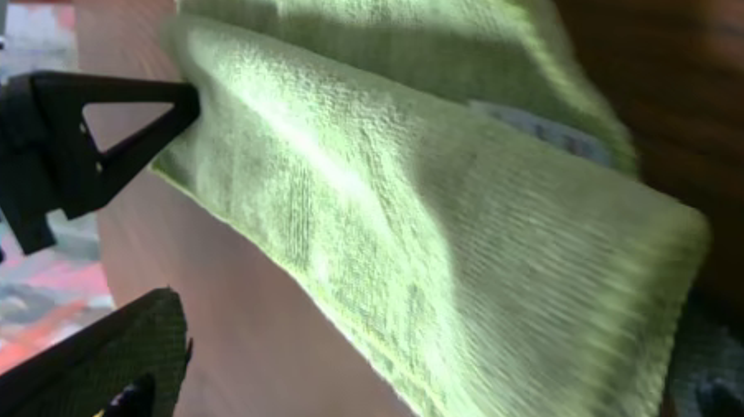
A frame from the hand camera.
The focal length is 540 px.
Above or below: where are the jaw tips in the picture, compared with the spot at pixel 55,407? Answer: Above
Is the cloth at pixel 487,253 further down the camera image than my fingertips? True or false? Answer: False
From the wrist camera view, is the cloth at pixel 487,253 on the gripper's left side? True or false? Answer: False
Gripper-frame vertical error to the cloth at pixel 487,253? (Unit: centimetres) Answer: up: 1.2
